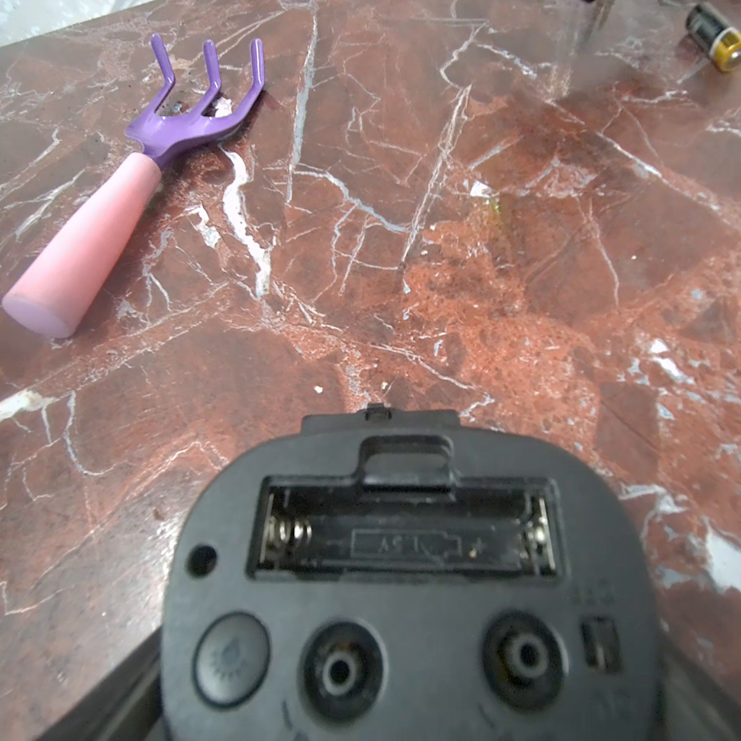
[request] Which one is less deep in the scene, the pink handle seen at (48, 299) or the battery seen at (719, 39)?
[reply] The pink handle
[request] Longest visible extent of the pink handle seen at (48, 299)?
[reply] ~10.3 centimetres
